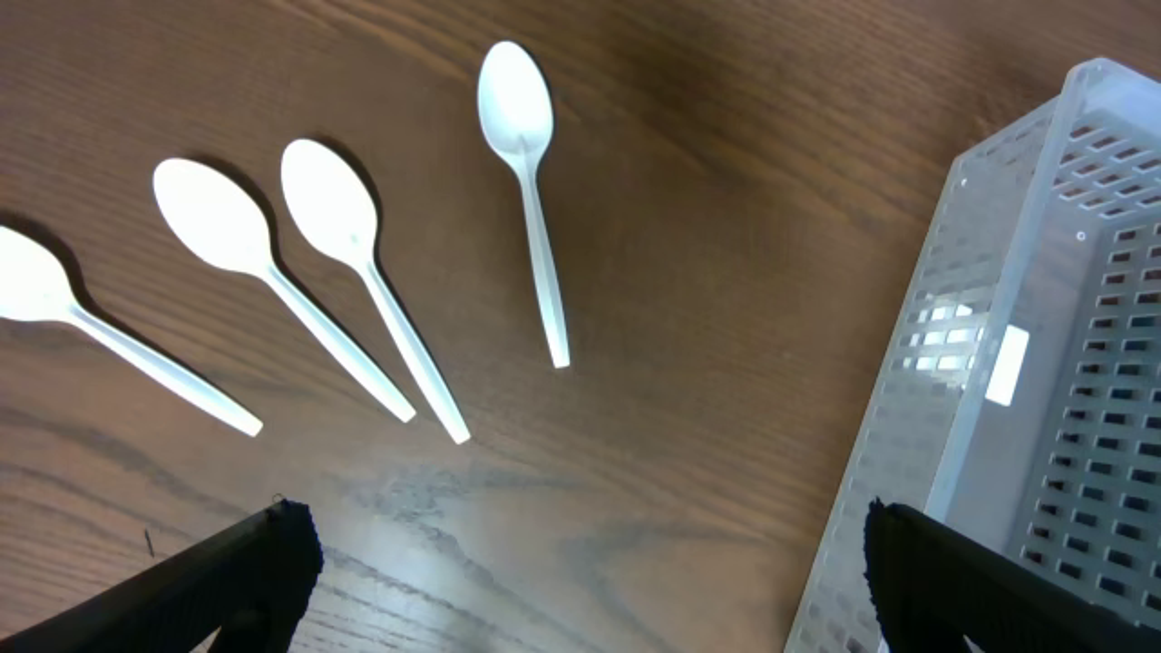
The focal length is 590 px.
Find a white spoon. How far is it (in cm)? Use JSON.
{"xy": [214, 218], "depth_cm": 28.5}
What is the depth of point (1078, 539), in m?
0.298
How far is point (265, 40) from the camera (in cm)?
30.1
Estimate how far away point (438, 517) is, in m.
0.297
